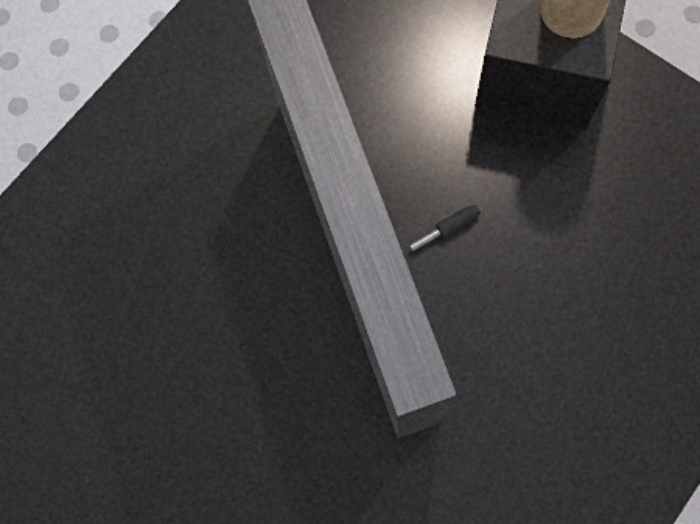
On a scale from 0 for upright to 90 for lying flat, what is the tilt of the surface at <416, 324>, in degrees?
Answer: 90
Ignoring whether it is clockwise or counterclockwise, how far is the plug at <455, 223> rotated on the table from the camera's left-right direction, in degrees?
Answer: 31
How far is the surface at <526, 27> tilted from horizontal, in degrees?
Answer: 0
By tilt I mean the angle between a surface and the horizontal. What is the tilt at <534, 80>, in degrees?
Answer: 90
